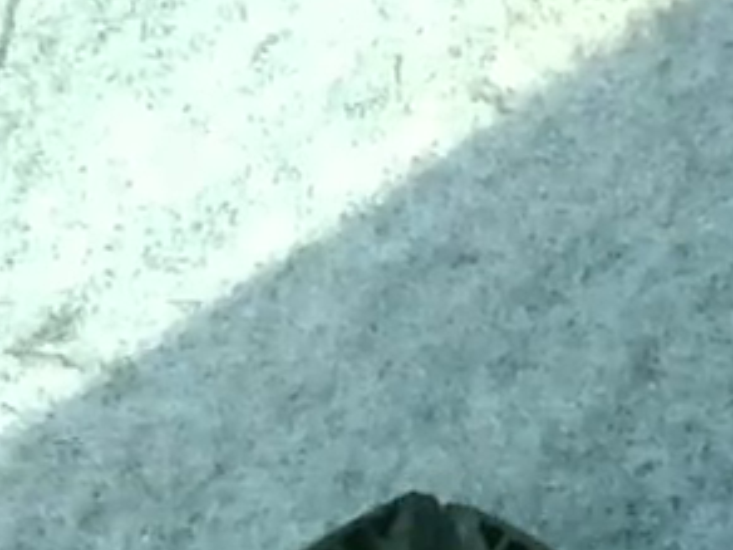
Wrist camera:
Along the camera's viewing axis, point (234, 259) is 8.7 inches out.
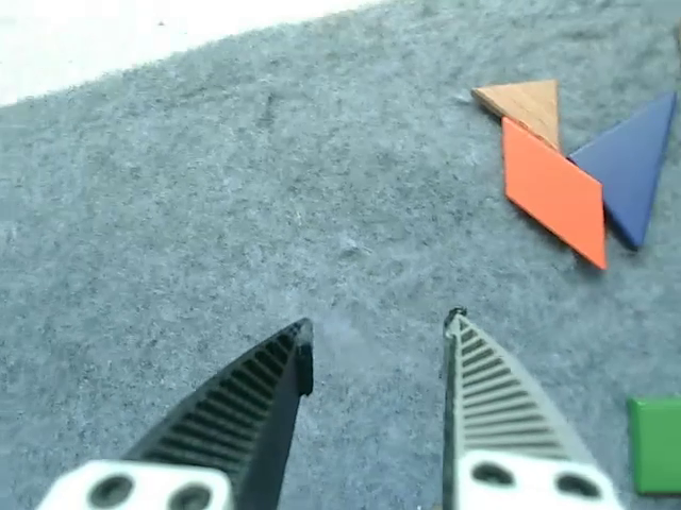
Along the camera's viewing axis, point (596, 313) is 7.6 inches out.
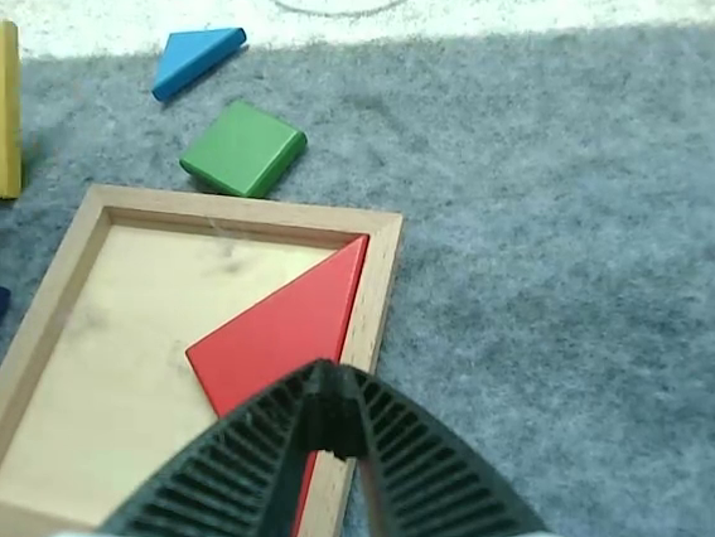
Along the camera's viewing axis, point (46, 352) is 7.5 inches out.
